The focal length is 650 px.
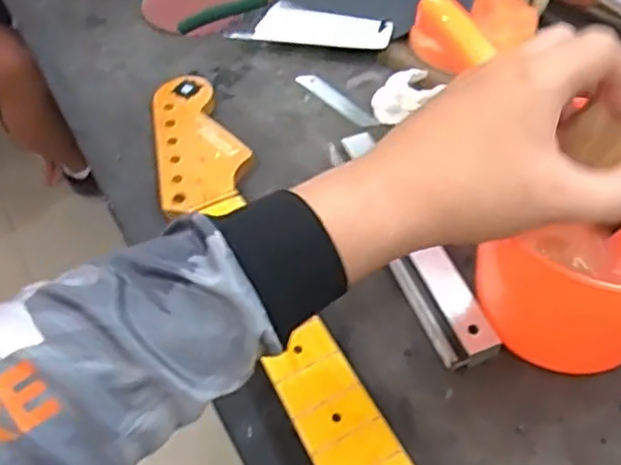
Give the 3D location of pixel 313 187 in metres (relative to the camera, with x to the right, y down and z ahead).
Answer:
(0.002, -0.022, 0.311)

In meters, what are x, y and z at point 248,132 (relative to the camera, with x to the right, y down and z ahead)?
(-0.056, -0.092, 0.599)

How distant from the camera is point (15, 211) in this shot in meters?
1.670

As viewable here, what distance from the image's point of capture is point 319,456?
0.387 m

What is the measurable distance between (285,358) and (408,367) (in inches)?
3.42

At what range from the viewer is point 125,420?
0.271 meters

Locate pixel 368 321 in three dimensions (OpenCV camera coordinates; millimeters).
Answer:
(43, 65, 470)

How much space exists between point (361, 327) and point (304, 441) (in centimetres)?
10.2

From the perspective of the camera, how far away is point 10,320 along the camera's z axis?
0.268 meters

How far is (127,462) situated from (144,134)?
389mm

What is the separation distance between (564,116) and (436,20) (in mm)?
146

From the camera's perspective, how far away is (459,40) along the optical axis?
0.485 meters

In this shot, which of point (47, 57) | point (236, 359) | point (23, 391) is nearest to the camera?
point (23, 391)

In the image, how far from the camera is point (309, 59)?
26.41 inches

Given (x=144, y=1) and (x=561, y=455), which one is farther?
(x=144, y=1)

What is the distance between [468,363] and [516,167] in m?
0.183

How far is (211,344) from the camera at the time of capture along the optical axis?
0.931 feet

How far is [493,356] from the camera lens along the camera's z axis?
1.449 ft

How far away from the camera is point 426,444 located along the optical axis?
1.343 feet

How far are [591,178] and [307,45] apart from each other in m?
0.430

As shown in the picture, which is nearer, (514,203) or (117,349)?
(117,349)

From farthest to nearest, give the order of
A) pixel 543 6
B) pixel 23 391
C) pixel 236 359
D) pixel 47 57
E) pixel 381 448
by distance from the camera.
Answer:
pixel 47 57, pixel 543 6, pixel 381 448, pixel 236 359, pixel 23 391

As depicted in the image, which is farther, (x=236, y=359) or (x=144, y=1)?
(x=144, y=1)
